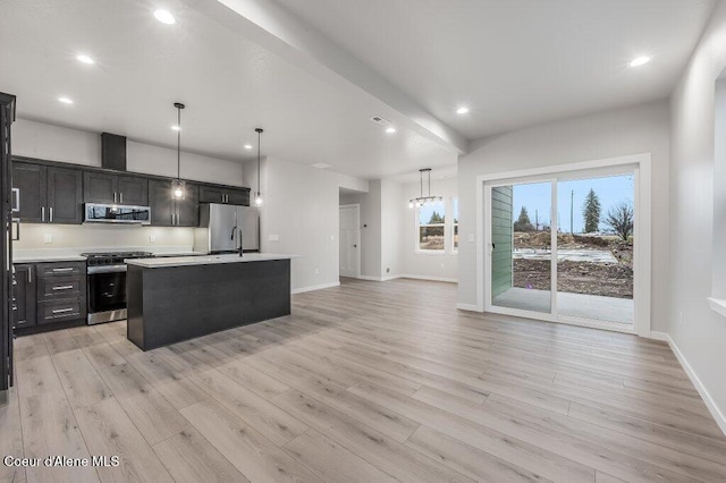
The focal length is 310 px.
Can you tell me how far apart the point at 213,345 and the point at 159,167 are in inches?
145

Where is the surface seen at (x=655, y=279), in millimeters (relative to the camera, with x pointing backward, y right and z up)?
(-3699, 3525, -459)

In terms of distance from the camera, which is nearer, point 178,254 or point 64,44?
point 64,44

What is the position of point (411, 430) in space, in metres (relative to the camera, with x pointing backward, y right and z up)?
(-1.94, 0.31, -1.20)

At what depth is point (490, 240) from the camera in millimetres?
4996

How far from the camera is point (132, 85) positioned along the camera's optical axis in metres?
3.29

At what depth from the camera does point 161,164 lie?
5.45 metres

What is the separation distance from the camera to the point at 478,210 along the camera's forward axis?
5031 mm

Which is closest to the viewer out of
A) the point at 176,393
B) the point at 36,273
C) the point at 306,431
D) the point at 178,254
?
the point at 306,431

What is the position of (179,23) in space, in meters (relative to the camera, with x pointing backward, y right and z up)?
(-2.32, -1.39, 1.66)

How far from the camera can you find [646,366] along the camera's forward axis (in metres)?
2.90

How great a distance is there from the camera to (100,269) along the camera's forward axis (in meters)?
4.35

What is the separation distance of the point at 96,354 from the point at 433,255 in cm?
744

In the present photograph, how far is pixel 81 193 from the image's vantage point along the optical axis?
4.43 metres

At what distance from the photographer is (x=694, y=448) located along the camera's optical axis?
5.87 feet

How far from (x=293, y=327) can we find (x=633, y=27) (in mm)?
4551

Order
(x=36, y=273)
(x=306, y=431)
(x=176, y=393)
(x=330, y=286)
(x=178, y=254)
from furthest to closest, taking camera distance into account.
(x=330, y=286) > (x=178, y=254) > (x=36, y=273) > (x=176, y=393) > (x=306, y=431)

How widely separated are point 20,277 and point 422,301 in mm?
5806

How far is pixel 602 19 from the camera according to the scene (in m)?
2.33

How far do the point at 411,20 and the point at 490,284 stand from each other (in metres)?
4.00

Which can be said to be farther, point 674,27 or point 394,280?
point 394,280

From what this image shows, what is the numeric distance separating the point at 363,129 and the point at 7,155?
12.1 feet

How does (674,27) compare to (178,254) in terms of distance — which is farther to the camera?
(178,254)
